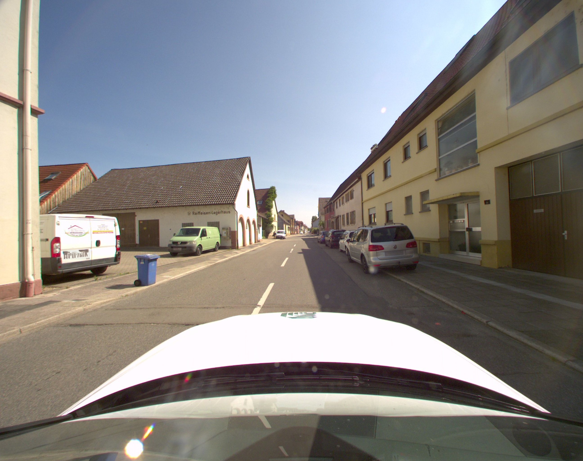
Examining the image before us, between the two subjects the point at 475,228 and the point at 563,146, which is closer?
the point at 563,146

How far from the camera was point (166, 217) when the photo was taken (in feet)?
67.5

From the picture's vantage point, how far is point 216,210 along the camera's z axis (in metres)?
19.7

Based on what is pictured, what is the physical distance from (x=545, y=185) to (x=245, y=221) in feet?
68.5

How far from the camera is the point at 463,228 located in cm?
886

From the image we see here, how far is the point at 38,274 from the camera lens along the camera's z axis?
5.38 metres

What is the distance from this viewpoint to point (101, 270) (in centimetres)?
847

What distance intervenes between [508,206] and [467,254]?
2.37 meters

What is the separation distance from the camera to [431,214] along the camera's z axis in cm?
1025

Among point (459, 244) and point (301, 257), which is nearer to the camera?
point (459, 244)

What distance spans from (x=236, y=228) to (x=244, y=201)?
4.38 m

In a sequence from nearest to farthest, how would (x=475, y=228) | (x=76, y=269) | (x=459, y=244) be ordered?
1. (x=76, y=269)
2. (x=475, y=228)
3. (x=459, y=244)

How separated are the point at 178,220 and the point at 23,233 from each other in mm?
15820

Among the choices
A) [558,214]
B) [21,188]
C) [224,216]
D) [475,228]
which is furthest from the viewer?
[224,216]

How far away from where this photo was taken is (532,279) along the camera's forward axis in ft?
18.1

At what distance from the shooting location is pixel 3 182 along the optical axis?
4.88 metres

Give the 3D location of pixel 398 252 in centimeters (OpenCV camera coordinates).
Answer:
(328, 73, 698)

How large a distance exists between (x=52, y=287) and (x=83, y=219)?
2.38m

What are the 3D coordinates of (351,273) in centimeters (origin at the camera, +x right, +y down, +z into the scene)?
(195, 154, 764)

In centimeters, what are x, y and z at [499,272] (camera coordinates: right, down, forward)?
(594, 126, 635)

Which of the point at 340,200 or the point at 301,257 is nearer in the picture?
the point at 301,257

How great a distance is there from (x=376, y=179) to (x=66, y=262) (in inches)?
685

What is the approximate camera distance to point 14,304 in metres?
4.61
